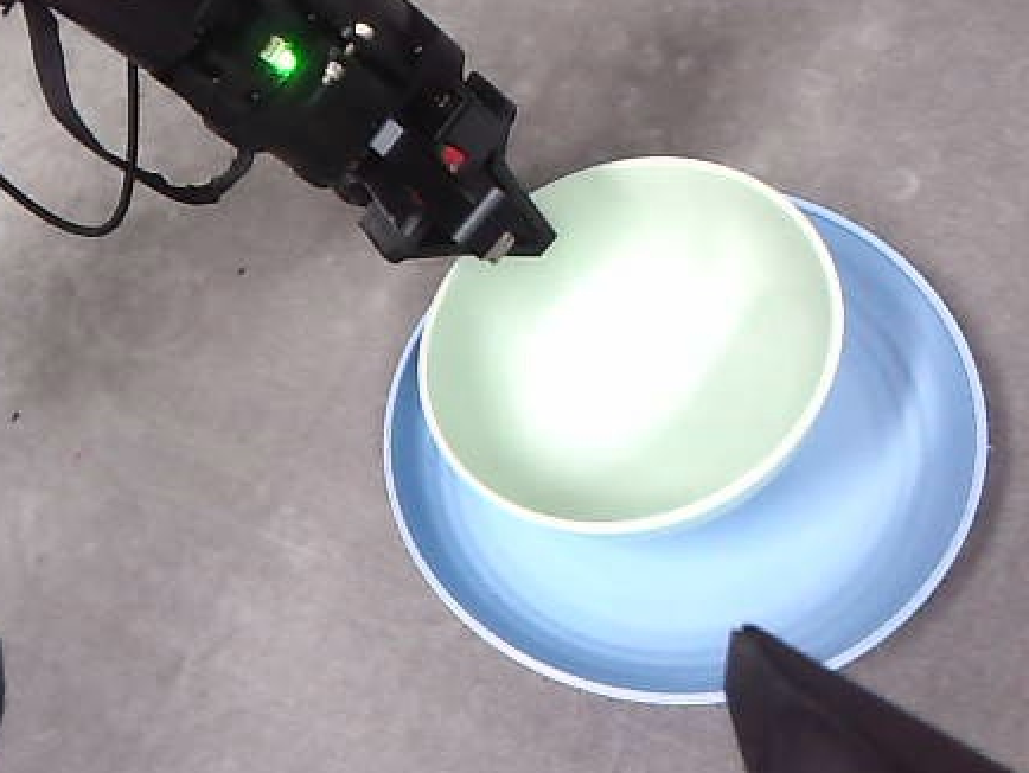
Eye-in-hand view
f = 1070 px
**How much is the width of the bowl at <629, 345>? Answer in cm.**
Approx. 13.9 cm

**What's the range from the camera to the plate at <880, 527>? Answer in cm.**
Approx. 35.4 cm

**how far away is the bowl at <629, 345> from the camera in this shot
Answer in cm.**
Approx. 39.9 cm

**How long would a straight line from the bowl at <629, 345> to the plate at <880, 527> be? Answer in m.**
Approx. 0.105 m

